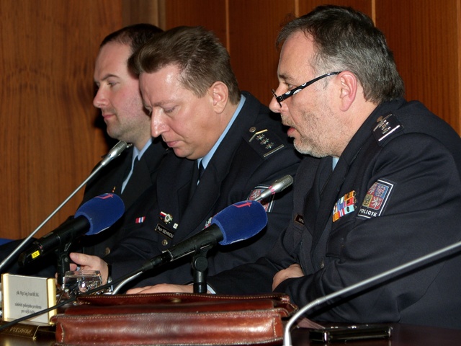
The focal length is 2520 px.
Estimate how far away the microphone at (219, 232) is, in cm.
445.0
